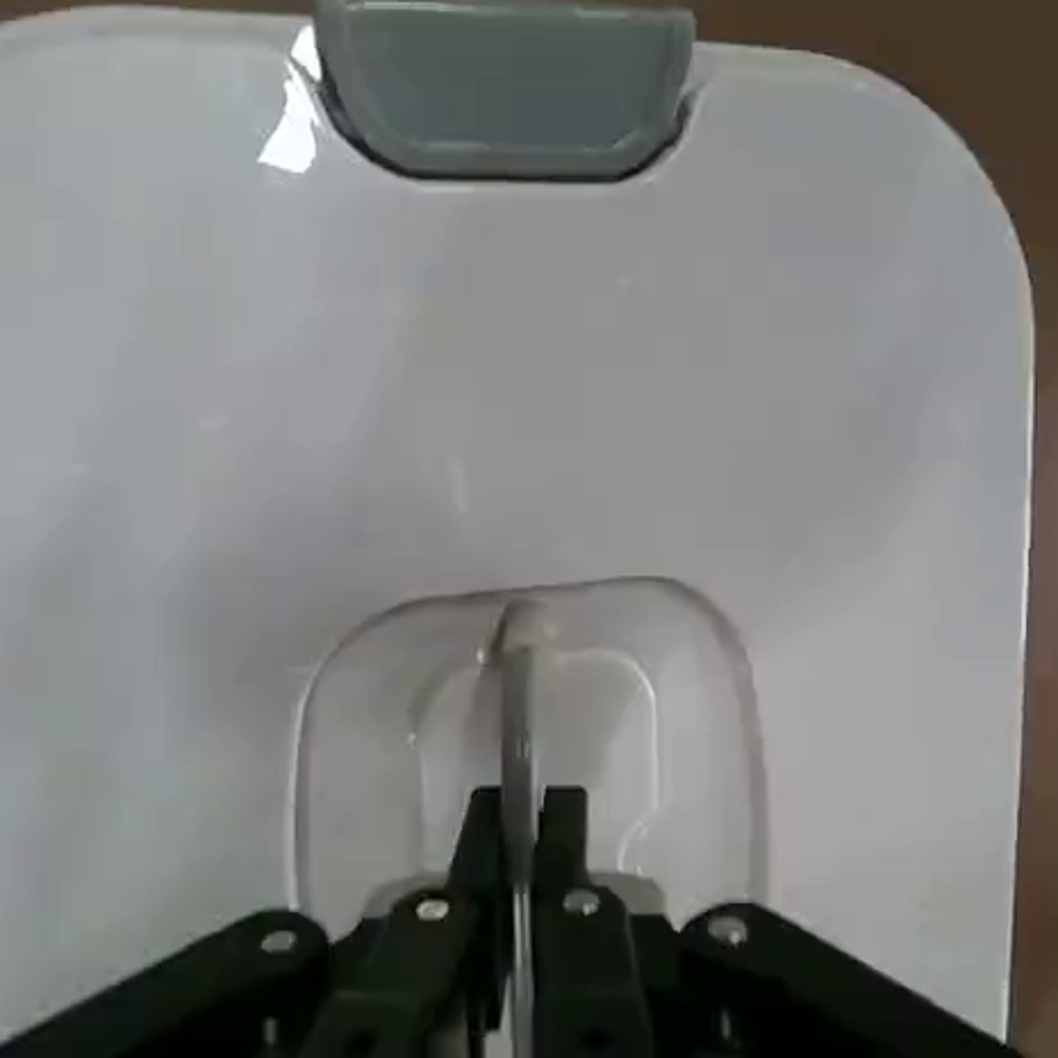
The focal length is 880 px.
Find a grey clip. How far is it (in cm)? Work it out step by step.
Pixel: (506, 83)
Edge pixels: (321, 75), (684, 103)
Apparent span = √((684 - 321)² + (103 - 75)²) = 364 px
Actual span ≈ 6.4 cm
Distance from the camera = focal length × actual span / apparent span = 880 × 6.4 / 364 = 15.5 cm
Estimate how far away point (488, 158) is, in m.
0.15
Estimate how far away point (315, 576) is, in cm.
16.0
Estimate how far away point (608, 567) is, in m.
0.17
